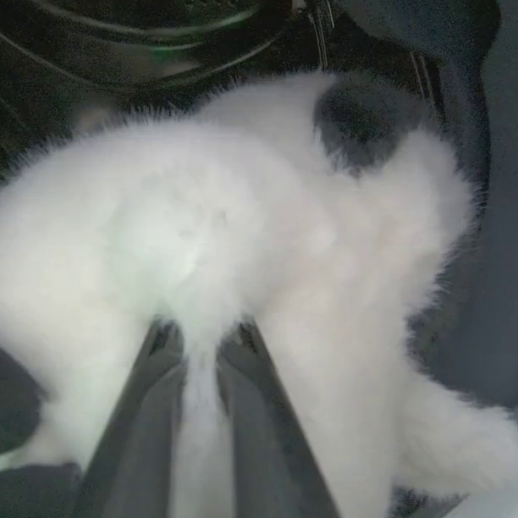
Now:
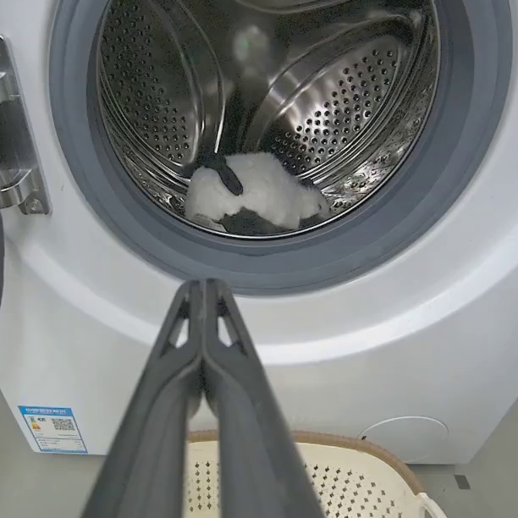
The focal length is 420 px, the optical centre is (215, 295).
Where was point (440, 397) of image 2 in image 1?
out of view
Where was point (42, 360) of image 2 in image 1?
out of view
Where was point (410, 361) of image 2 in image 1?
out of view
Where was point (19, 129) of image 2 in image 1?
out of view
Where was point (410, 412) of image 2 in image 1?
out of view
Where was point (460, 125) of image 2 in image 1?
out of view
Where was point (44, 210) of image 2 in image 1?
out of view
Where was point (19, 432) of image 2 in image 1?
out of view
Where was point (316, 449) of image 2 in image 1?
out of view
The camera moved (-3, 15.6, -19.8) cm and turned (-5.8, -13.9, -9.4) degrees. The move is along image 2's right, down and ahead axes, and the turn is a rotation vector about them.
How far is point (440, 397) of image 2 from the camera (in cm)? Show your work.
In image 1: out of view, so can't triangulate
Depth: about 48.9 cm
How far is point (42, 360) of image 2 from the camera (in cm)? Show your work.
In image 1: out of view, so can't triangulate
Depth: about 49.2 cm
